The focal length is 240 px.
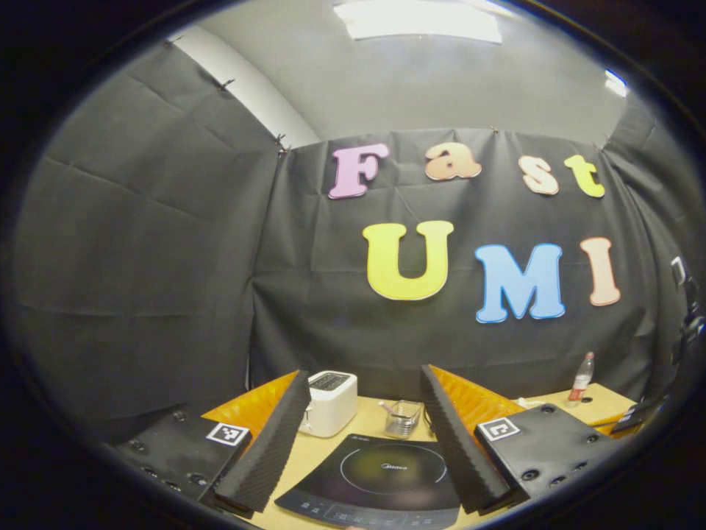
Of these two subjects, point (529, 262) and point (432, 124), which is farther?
point (432, 124)

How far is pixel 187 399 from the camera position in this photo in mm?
543

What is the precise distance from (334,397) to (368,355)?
35.0 centimetres

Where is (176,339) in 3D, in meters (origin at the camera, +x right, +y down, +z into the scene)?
(-0.605, 0.284, 0.595)

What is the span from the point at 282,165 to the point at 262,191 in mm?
260

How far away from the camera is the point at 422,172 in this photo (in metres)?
0.964

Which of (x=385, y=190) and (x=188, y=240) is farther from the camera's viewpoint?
(x=385, y=190)

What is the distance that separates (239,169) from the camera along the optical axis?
97.3 cm

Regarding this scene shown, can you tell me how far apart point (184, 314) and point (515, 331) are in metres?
1.185

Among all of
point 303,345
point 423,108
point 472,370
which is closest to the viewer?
point 472,370

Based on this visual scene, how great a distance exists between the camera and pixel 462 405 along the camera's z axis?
0.286 ft

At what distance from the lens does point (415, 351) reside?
78.6cm

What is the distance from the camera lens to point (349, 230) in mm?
1005

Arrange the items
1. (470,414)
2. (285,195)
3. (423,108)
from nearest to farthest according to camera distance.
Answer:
(470,414), (285,195), (423,108)

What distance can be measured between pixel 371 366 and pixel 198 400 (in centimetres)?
69.2

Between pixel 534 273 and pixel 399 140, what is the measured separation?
3.166 ft

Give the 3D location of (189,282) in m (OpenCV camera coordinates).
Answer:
(-0.590, 0.067, 0.698)

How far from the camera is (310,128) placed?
242.5 centimetres

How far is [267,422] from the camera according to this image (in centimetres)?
8.0

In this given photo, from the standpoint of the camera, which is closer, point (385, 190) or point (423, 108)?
point (385, 190)

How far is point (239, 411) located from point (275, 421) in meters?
0.022

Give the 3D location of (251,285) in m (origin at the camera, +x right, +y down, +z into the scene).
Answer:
(-0.466, 0.104, 1.010)

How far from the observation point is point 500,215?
31.49 inches
